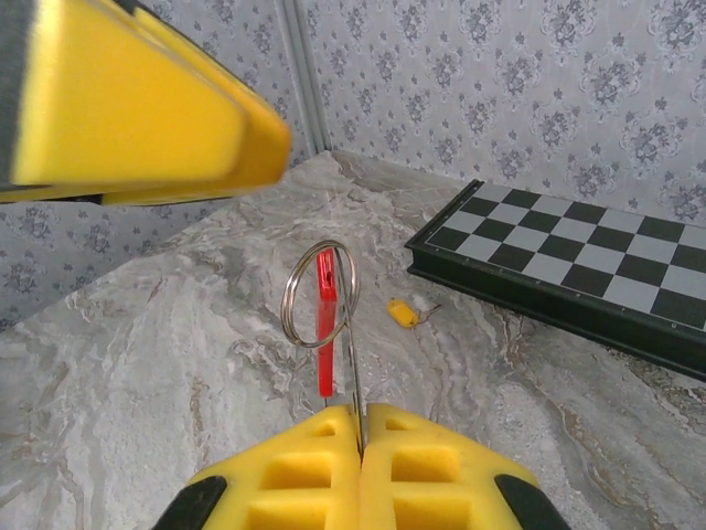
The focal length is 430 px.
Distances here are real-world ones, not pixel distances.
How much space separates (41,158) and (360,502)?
0.249ft

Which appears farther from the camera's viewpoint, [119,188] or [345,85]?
[345,85]

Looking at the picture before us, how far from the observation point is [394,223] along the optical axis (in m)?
0.641

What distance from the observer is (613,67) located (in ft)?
1.632

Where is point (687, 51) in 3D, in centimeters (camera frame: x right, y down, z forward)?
(34.8, -22.4, 44.6)

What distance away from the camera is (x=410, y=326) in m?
0.475

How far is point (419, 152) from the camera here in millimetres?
772

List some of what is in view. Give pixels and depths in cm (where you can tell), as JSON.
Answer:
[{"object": "marble table", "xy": [166, 366], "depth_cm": 48.7}, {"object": "chessboard", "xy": [574, 248], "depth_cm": 47.2}, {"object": "keyring", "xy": [318, 292]}, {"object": "small yellow-orange key", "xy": [404, 314], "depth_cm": 48.7}]

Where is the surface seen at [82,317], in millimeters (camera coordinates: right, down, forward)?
(-371, 71, 582)

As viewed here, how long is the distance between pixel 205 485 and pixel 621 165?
62.8 centimetres

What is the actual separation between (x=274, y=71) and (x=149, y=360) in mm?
579

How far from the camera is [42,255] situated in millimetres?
636

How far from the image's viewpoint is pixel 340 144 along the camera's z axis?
0.916m

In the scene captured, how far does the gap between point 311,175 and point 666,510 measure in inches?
27.06

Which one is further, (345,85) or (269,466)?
(345,85)

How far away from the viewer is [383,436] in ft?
0.250

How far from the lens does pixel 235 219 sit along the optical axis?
0.730 meters

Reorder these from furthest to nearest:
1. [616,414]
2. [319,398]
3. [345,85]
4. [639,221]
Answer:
[345,85]
[639,221]
[319,398]
[616,414]
